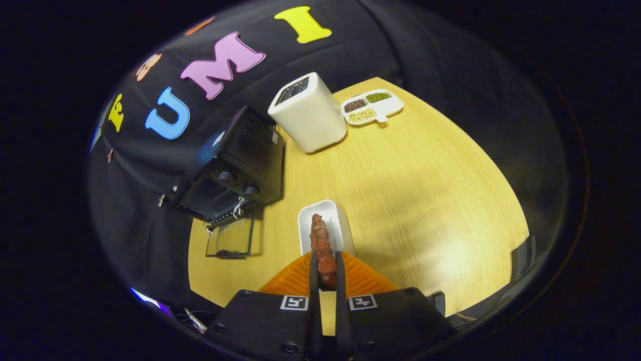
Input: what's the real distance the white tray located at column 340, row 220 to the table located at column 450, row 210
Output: 17.1 centimeters
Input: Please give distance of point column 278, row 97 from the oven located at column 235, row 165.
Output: 22.2 centimeters
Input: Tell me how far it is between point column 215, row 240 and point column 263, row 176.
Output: 37.9 centimeters
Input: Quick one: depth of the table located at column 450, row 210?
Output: 18.6 centimeters
